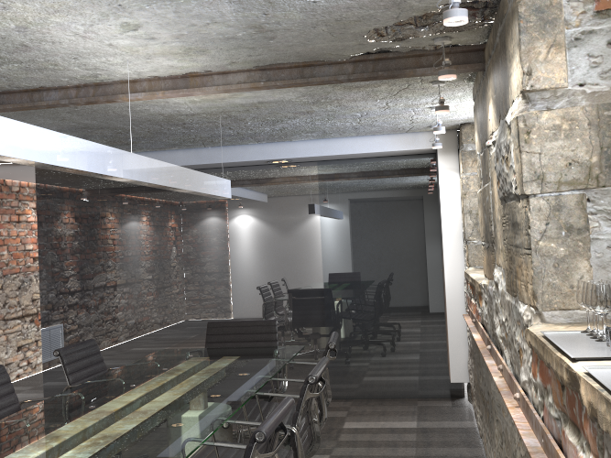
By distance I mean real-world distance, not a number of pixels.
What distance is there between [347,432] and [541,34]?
3884 millimetres

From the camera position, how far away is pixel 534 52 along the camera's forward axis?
7.73 ft

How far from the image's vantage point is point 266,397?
4.77 m

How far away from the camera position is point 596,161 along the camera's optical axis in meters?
2.35

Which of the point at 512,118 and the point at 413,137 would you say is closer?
the point at 512,118

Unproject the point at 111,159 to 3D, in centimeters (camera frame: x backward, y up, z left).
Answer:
(-307, 26, 74)

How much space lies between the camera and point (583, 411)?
164cm

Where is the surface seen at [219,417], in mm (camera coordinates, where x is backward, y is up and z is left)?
(-3002, -694, 319)

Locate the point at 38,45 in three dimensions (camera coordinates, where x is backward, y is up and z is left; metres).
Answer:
(-3.08, 0.71, 1.03)

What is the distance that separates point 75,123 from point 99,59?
5.75 feet

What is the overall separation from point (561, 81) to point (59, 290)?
5.81 metres

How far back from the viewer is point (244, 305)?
7.01m

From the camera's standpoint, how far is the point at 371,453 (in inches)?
201

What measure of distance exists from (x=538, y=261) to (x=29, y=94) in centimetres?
265

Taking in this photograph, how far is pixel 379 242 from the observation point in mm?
6823

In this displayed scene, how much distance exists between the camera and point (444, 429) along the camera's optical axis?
18.6 ft

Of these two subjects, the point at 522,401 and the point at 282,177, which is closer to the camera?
the point at 522,401

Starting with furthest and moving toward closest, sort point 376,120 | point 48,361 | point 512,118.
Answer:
1. point 48,361
2. point 376,120
3. point 512,118

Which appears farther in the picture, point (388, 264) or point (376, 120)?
point (388, 264)

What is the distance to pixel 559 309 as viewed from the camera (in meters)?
2.38

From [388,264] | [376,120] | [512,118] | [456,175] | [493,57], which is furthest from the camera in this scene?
[388,264]

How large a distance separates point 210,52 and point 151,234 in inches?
156

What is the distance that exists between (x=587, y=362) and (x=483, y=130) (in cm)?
229
